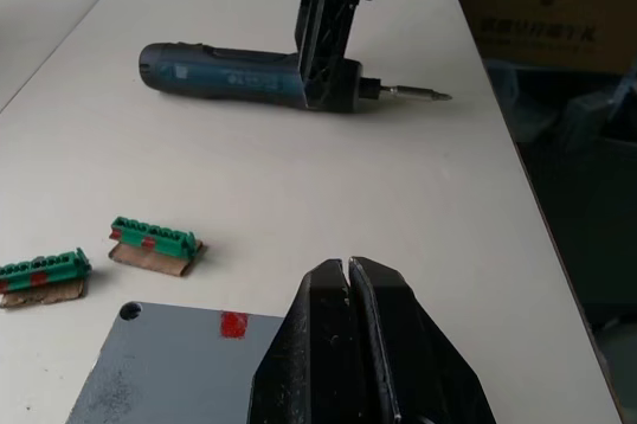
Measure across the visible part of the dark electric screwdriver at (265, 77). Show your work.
Actual size ≈ 23.8 cm
Edge pixels: (138, 64), (450, 97)
Size in the image = √((450 - 138)² + (97 - 64)²) = 314 px
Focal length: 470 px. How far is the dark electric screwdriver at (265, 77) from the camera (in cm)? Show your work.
Distance from the camera = focal length × actual size / size in the image = 470 × 23.8 / 314 = 35.6 cm
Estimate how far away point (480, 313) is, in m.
0.23
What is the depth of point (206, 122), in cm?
34.6
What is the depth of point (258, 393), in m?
0.06
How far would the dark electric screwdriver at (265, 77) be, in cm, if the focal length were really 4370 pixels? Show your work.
Distance from the camera = focal length × actual size / size in the image = 4370 × 23.8 / 314 = 331.2 cm
